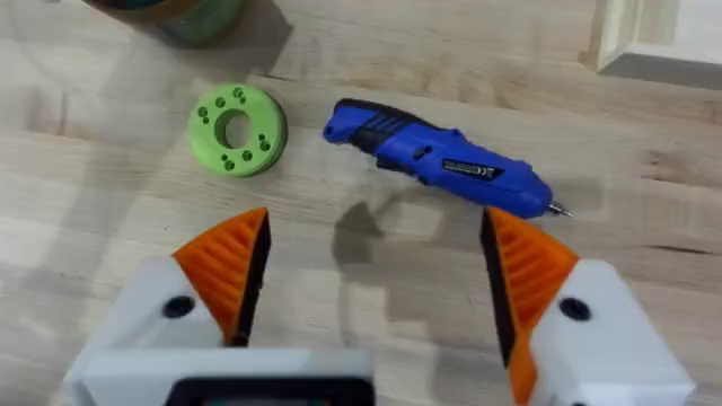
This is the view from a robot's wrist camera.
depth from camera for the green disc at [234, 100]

About 15.2 in

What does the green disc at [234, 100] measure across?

About 3.6 in

